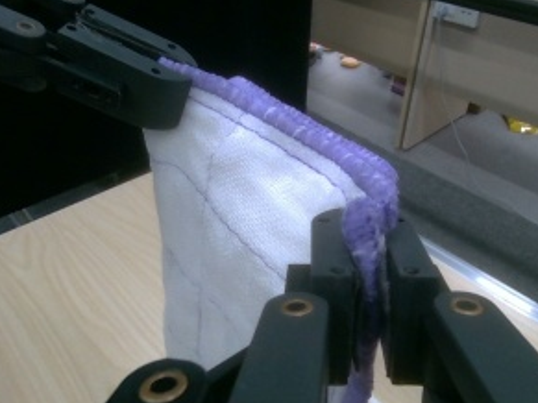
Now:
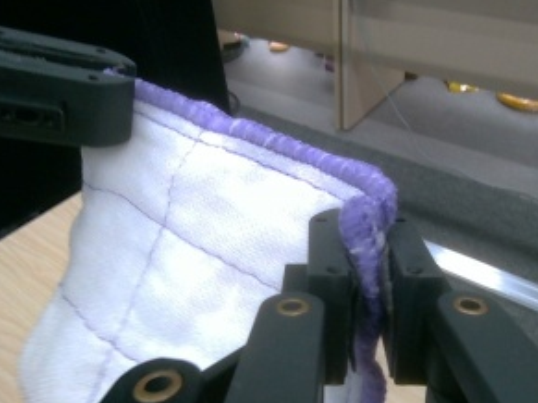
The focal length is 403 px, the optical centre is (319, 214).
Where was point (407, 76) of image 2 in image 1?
[470, 109]
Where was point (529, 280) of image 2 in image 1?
out of view
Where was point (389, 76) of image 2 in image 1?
[455, 105]
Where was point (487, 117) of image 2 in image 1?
out of view
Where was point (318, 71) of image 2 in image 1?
[384, 91]
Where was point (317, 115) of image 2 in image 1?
[378, 131]
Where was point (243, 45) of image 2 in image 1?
[316, 56]
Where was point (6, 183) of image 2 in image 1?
[110, 140]
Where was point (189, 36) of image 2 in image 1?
[286, 39]
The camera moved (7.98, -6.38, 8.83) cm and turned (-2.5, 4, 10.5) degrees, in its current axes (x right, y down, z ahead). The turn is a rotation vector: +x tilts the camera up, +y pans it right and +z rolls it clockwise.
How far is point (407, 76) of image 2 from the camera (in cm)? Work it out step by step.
In image 1: (470, 109)
Lens distortion: small
With the camera's turn undone = (470, 109) rotated by (2.5, -4, -10.5) degrees = (418, 69)
Parallax in x = 418 - 407 = 11 px
Pixels from centre = 418 - 319 = 99 px
Depth = (focal length * move right - pixels from centre * move ahead) / parallax = (403 * 7.98 - 99 * 8.83) / 11 = (3215.94 - 874.17) / 11 = 2341.77 / 11 = 212.9 cm
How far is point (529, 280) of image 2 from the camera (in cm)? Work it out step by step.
In image 1: out of view, so can't triangulate
Depth ~ 118.6 cm
